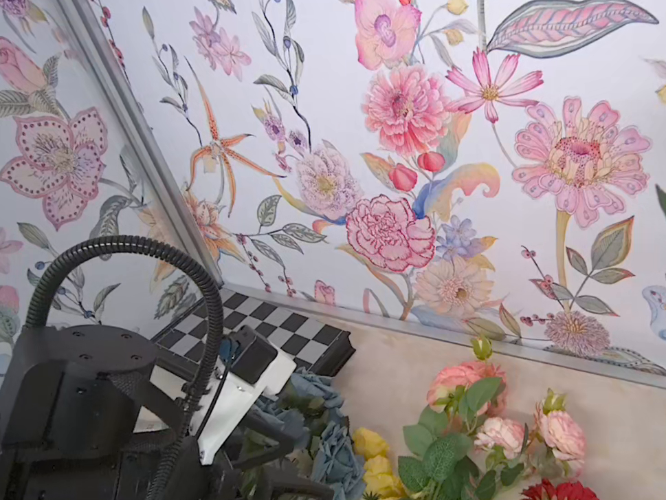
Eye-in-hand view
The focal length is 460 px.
is point x=527, y=3 nearer to camera compared to point x=365, y=461
(yes/no)
Yes
Which is closest to the camera between point x=423, y=60 and point x=264, y=216?
point x=423, y=60
is point x=308, y=111 further away than 33 cm from cam
(yes/no)
Yes
What's the straight distance from point x=423, y=60 over to point x=464, y=269 in centimeters? Just the number.
27.4
Tell me the distance from the viewpoint to point x=34, y=382. Give it in centimeters. Just the number.
27.4
what depth is point x=464, y=269 at
Give it in centimeters. Just the number.
65.5
